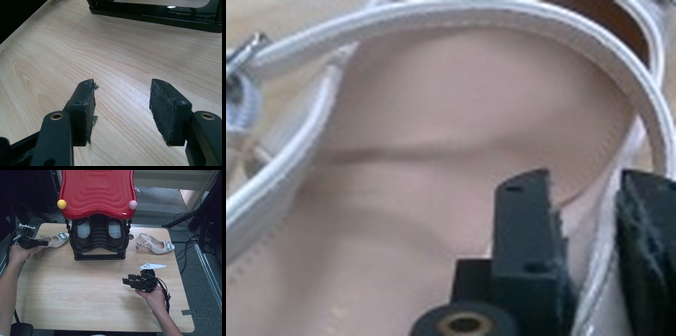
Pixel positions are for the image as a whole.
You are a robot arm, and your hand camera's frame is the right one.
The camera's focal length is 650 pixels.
**Which sits closer to the camera, the spot at (522, 275) or the spot at (358, 200), in this frame?
(A) the spot at (522, 275)
(B) the spot at (358, 200)**
(A)

**Checking: how far is the spot at (427, 182) from my camera right now?
(A) 30.1 cm
(B) 9.5 cm
(C) 16.9 cm
(D) 5.3 cm**
(C)

**The spot at (644, 314) — depth?
(A) 15.7 cm
(B) 54.3 cm
(C) 29.2 cm
(D) 8.4 cm**
(D)

**what's the real distance the cream shoe seen at (382, 233) to the spot at (394, 60)
(A) 4.4 cm
(B) 6.4 cm**
(A)

**Estimate the distance between the camera and the spot at (445, 66).
(A) 8.9 cm
(B) 16.8 cm**
(B)

**What's the 3D distance the spot at (358, 200) to the spot at (427, 182)?**
1.8 cm

**What's the 3D distance the spot at (644, 314) to the spot at (522, 275)?
(A) 0.9 cm
(B) 2.0 cm
(C) 0.4 cm
(D) 4.3 cm**
(B)

**please estimate depth for the cream shoe seen at (382, 233)
(A) 40.3 cm
(B) 10.3 cm
(C) 16.3 cm
(D) 25.6 cm**
(C)

